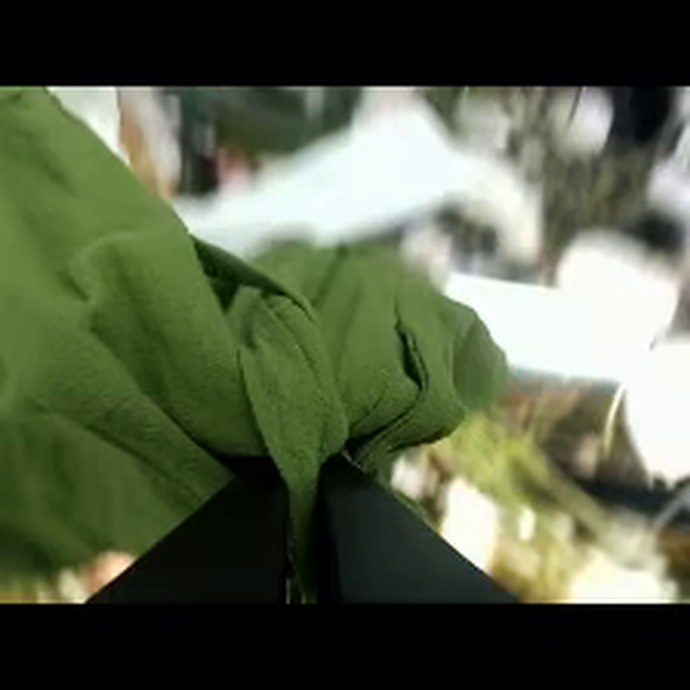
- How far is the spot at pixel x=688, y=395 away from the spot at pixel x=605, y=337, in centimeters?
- 6.2 centimeters.
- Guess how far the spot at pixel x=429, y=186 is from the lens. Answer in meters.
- 0.501 meters.
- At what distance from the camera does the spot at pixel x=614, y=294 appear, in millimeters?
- 471 millimeters.
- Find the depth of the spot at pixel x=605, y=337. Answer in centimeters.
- 46.5 centimeters.
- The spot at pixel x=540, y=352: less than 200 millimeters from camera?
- No.
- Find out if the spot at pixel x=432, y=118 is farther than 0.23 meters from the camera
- Yes.
